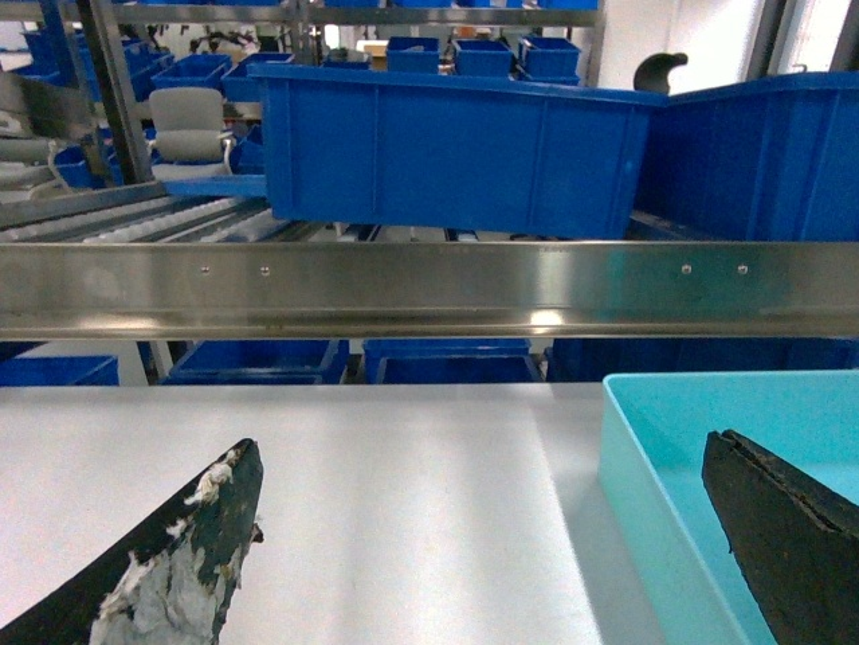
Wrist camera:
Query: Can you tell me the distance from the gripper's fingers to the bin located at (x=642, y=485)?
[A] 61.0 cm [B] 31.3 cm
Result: B
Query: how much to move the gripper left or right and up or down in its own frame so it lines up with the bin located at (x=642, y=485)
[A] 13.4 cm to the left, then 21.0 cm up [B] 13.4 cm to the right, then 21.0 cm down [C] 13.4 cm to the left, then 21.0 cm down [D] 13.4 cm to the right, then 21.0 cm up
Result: B
